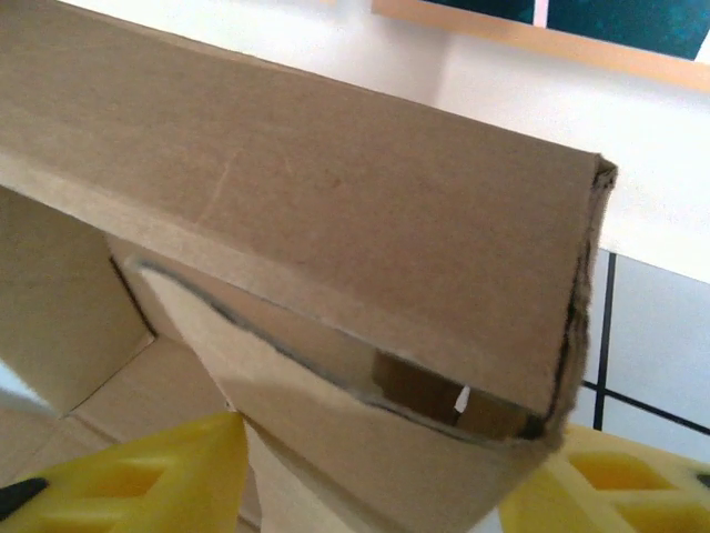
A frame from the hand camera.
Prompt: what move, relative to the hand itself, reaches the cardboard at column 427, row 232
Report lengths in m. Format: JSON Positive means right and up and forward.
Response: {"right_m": 0.008, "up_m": 0.050, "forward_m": -0.010}

